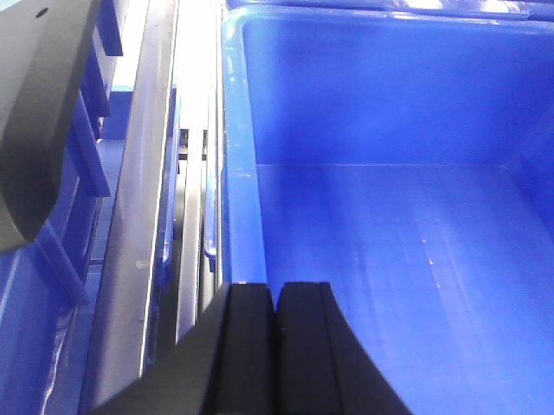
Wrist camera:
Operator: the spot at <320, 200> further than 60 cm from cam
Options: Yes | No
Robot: No
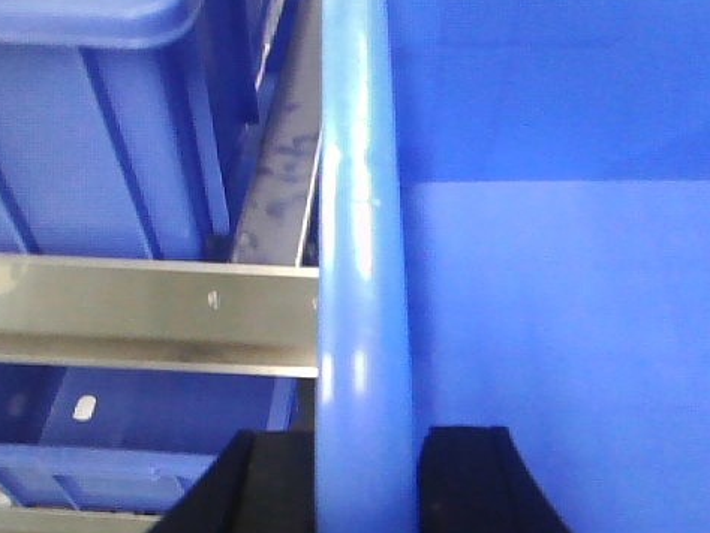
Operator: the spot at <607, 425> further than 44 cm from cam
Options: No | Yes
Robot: No
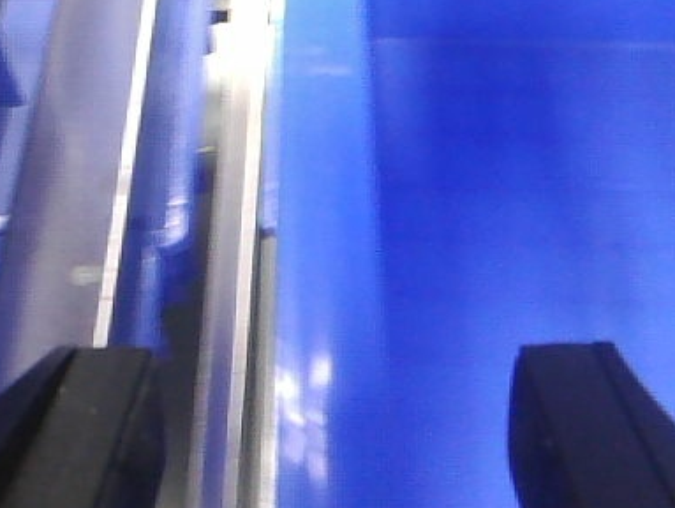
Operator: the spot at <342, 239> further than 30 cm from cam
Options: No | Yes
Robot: No
